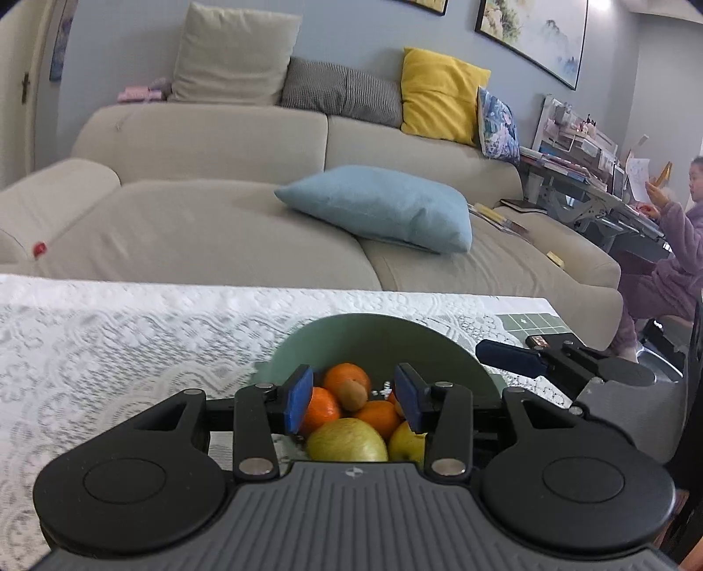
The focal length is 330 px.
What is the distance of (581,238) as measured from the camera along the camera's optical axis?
1053 millimetres

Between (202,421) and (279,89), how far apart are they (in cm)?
127.8

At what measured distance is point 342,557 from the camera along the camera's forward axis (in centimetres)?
3.7

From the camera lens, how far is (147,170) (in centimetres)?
91.5

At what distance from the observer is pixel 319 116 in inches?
42.78

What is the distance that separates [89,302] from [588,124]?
2255 mm

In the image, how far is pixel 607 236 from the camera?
5.063ft

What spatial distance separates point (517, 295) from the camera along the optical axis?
0.70 metres

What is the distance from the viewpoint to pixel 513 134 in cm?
128.7

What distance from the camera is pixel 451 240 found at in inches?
26.35

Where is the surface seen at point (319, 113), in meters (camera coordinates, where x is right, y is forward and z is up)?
(-0.126, 1.091, 0.674)

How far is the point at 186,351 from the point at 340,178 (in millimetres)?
550

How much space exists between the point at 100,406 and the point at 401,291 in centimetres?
51.9

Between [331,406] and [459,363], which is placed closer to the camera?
[331,406]

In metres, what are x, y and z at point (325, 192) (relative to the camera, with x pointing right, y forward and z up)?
(-0.062, 0.701, 0.224)

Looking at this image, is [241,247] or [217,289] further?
[241,247]

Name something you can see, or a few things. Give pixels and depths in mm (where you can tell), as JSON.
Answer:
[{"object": "green bowl", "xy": [378, 338], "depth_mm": 333}, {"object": "beige sofa", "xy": [211, 229], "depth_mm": 607}, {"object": "brown kiwi", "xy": [354, 393], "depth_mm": 277}, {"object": "person", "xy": [687, 245]}, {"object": "blue cushion", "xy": [382, 207], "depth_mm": 687}, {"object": "table", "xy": [132, 325], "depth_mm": 344}]

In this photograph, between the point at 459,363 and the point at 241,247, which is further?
the point at 241,247
